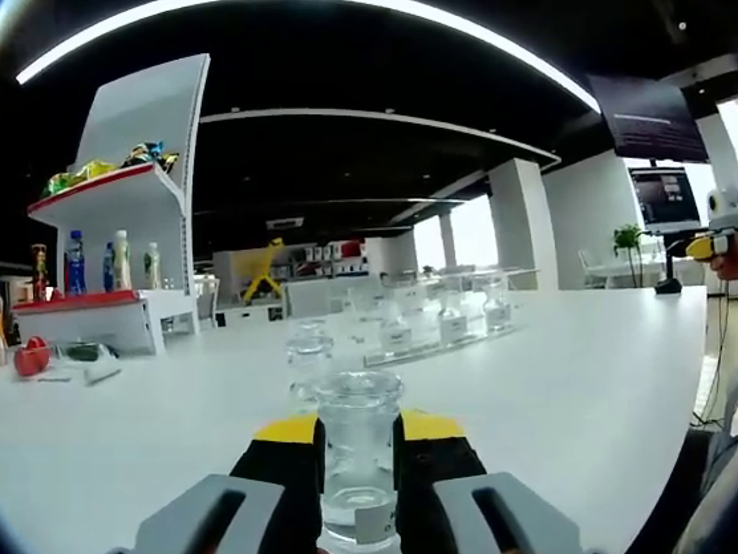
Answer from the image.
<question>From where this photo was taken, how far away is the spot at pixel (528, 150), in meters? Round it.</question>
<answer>3.82 m.</answer>
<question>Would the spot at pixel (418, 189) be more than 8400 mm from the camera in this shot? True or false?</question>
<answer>False.</answer>
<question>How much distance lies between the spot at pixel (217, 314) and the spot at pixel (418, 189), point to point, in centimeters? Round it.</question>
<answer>447 cm.</answer>
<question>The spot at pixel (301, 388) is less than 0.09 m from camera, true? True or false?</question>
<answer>False.</answer>
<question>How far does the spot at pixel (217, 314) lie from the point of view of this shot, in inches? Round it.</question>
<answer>86 in.</answer>
